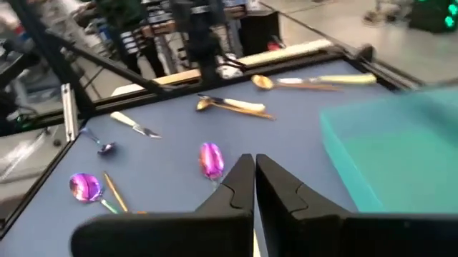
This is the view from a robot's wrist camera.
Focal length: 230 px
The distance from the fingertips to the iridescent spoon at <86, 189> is 382 mm.
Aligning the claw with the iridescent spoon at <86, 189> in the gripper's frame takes 248 mm to the left and 177 mm down.
